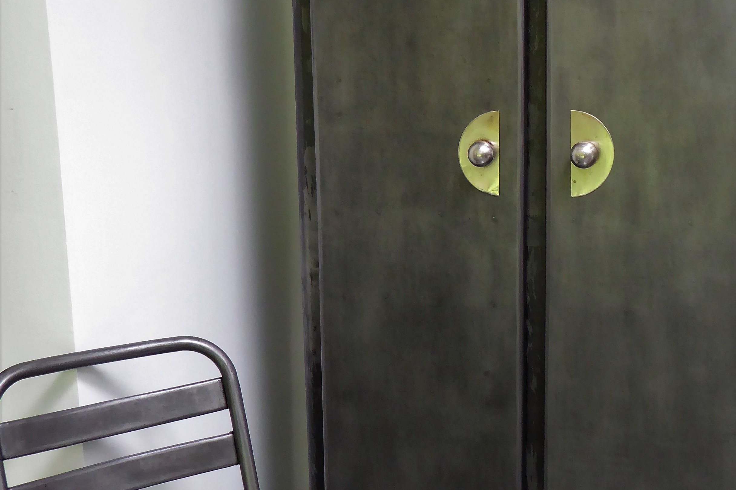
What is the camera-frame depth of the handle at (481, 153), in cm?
184.6
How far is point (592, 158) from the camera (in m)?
1.762
